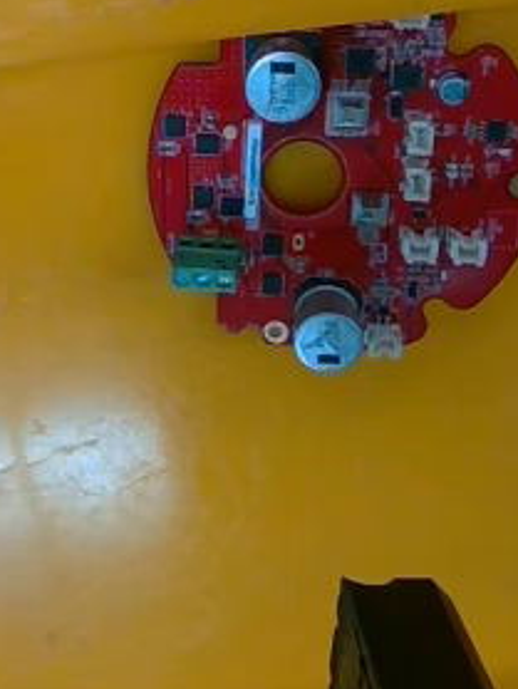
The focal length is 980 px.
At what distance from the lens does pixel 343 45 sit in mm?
216

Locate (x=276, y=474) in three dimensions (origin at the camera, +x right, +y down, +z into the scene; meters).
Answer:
(0.004, 0.035, 0.288)

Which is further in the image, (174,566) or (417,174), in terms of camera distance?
(174,566)

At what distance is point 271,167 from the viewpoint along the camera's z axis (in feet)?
0.768

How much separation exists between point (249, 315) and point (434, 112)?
0.226ft

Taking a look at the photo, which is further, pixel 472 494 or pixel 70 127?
pixel 472 494

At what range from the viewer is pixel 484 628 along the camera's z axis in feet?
1.079

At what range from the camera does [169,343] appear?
10.30 inches

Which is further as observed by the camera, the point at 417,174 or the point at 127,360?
the point at 127,360

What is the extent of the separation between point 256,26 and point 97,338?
12.2cm

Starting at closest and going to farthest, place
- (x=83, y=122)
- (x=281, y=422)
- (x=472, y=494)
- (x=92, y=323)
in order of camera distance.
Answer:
1. (x=83, y=122)
2. (x=92, y=323)
3. (x=281, y=422)
4. (x=472, y=494)

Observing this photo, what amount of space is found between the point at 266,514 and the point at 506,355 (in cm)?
8.1

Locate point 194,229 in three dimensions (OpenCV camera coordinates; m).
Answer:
(-0.016, -0.028, 0.240)

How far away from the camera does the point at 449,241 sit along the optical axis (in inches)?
9.35

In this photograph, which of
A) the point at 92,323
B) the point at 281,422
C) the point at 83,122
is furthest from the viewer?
the point at 281,422

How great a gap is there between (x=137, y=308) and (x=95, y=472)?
0.176 feet

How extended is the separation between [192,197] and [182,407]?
0.211ft

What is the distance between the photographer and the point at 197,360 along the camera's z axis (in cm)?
26.6

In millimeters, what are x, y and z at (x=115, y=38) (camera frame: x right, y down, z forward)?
(-23, -50, 154)

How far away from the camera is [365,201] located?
9.24 inches

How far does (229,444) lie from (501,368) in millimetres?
76

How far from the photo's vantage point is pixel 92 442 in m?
0.276

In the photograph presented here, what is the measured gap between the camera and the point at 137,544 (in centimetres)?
29.7
